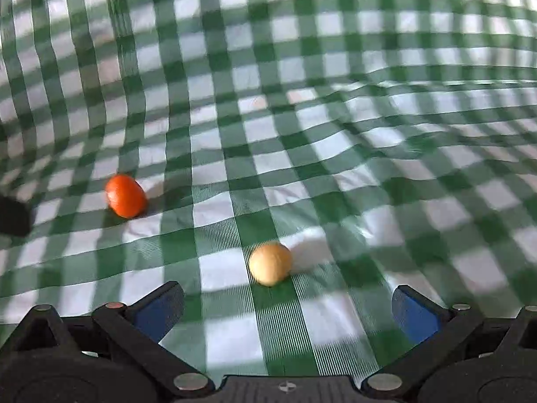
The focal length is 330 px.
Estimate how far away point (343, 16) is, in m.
0.38
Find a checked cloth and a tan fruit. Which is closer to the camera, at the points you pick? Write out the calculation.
Checked cloth: pixel (336, 134), depth ≈ 31.9 cm
Tan fruit: pixel (270, 263), depth ≈ 19.5 cm
Depths: 19.5 < 31.9
Closer: tan fruit
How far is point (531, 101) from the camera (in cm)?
37.4
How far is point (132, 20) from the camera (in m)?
0.34
